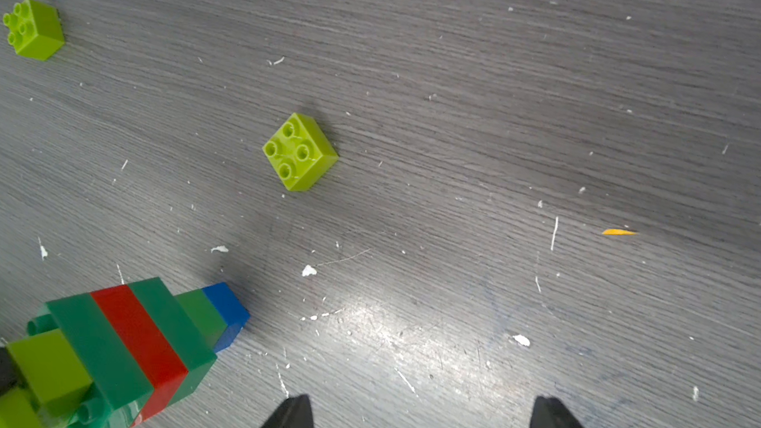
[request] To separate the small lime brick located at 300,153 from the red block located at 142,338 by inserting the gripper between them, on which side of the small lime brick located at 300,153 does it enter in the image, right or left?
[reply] Left.
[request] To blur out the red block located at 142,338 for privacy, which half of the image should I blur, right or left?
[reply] Left.
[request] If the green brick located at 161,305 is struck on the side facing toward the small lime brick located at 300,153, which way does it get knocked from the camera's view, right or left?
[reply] Left.
